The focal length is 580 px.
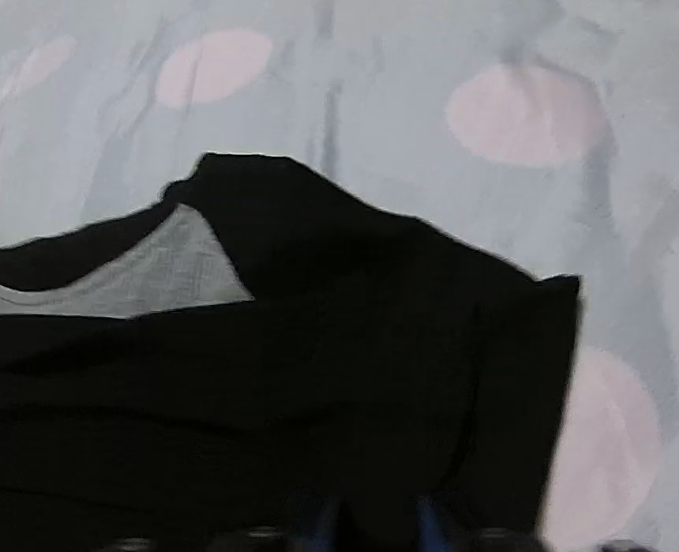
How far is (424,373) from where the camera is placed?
0.19 m

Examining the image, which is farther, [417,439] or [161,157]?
[161,157]

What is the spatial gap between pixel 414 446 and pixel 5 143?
1.122 feet

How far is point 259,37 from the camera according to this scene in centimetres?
33.2

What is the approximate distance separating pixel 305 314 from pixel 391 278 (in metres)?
0.03

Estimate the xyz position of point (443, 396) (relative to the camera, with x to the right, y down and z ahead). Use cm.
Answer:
(3.3, 3.7, 18.1)

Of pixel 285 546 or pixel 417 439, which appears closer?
pixel 285 546

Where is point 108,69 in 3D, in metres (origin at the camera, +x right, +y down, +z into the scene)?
(-0.155, -0.143, 0.361)

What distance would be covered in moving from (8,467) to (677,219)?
0.29 metres

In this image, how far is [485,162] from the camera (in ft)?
0.79

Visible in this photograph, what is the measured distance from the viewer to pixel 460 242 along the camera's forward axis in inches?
8.60

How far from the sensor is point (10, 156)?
33.9 centimetres

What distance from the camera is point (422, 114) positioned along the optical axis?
0.27 m

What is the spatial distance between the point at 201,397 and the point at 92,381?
0.162 ft

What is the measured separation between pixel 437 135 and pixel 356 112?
0.04m

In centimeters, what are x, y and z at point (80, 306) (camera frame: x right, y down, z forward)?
(-10.9, 1.0, 23.2)

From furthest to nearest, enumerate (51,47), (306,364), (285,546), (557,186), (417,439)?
(51,47) → (557,186) → (306,364) → (417,439) → (285,546)

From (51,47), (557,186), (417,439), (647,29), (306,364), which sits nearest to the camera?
(417,439)

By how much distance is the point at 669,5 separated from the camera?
0.28m

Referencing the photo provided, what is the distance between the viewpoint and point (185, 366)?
0.20 metres

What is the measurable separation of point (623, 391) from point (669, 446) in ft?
0.08

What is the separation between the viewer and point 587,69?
261mm

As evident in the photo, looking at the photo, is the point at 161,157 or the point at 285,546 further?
the point at 161,157
